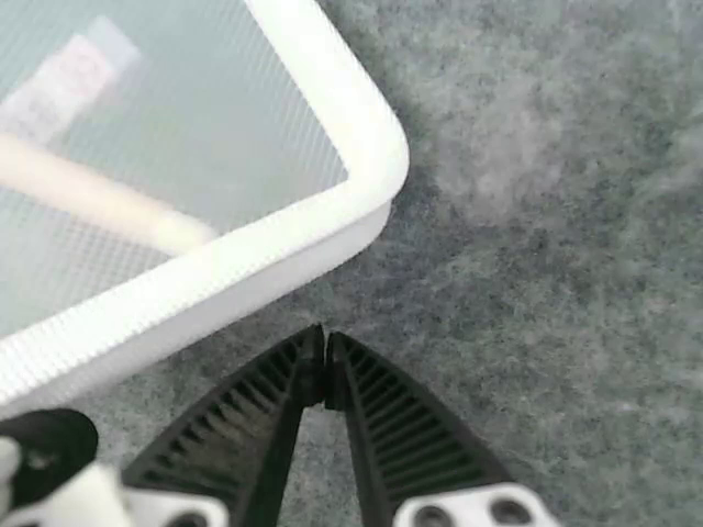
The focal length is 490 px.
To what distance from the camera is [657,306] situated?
15.4 cm

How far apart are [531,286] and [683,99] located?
82 millimetres

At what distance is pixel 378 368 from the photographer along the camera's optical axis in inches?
4.62

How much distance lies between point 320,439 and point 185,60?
129 mm

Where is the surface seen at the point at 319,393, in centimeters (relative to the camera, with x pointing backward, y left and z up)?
(-12.4, 1.1, -3.3)

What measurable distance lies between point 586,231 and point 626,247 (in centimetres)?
1.3

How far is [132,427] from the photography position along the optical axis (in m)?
0.157

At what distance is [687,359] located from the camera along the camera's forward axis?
0.152 metres

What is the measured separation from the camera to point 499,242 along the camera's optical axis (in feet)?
0.524

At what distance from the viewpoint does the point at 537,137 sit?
6.47 inches

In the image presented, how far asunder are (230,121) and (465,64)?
8.2cm

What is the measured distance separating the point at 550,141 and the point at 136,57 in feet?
0.457

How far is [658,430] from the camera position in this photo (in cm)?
14.9

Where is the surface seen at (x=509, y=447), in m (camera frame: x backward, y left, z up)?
(-0.150, -0.044, -0.055)

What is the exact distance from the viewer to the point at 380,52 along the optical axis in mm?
172

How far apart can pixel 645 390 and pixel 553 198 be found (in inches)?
2.56

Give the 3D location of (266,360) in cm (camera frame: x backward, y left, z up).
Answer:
(-11.9, 2.3, -2.3)

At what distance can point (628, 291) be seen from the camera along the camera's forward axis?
0.156 meters
